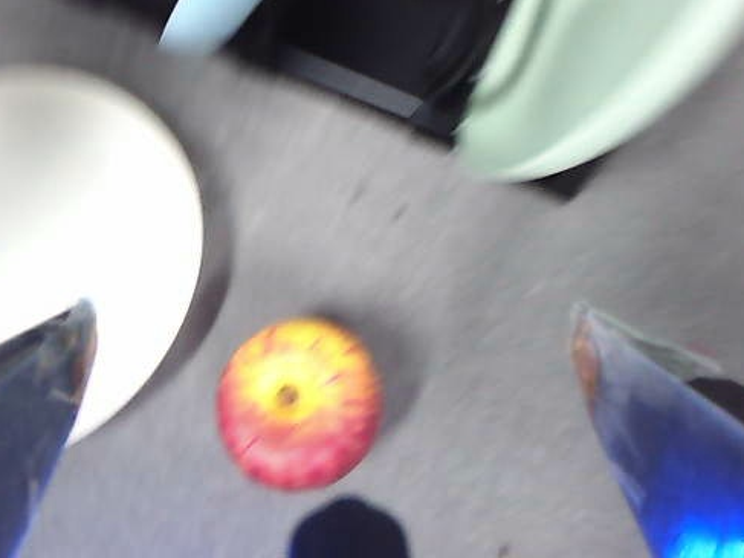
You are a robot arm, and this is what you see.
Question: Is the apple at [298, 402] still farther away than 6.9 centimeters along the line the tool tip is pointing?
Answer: yes

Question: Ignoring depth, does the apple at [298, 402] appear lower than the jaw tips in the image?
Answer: yes

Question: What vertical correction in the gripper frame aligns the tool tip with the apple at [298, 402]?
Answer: down: 10.9 centimeters

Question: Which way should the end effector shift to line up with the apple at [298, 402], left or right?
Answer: left

